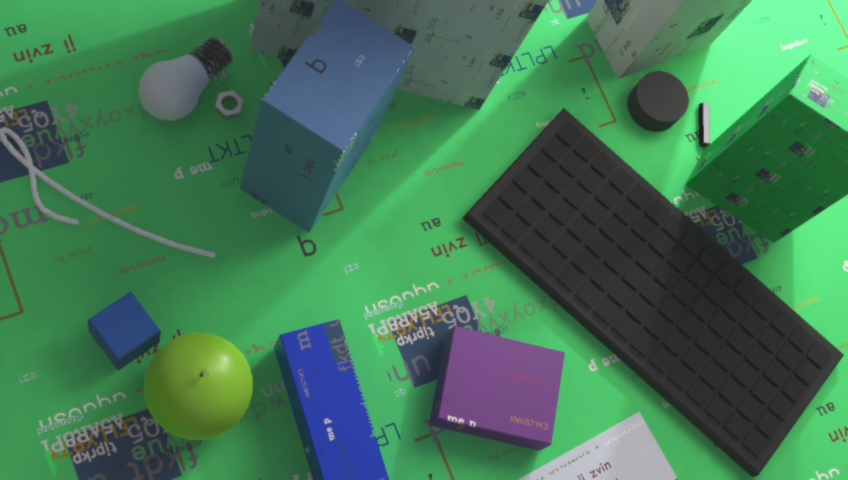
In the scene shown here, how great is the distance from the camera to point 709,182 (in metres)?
1.034

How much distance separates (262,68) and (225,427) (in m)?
0.297

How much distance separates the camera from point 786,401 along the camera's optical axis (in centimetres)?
99.6

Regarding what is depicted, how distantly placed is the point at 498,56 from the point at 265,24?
17.8 cm

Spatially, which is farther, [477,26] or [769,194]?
[769,194]

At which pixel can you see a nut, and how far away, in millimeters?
(231, 98), 986 millimeters

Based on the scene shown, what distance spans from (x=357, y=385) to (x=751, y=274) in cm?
34.4

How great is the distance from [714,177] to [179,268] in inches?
16.85

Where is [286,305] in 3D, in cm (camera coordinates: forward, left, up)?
(95.0, 10.2, -4.9)

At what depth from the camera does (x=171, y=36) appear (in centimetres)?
99.7

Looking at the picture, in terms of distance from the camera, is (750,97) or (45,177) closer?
(45,177)

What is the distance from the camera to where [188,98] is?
0.946 metres

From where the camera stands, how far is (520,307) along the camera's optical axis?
3.249 feet

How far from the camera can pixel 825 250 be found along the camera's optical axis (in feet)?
3.499

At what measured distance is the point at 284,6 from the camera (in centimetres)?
93.5

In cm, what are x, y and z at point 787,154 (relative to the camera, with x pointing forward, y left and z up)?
(94.8, -27.0, 6.4)

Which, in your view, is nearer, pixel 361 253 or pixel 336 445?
pixel 336 445

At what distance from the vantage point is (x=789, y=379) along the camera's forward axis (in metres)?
1.003
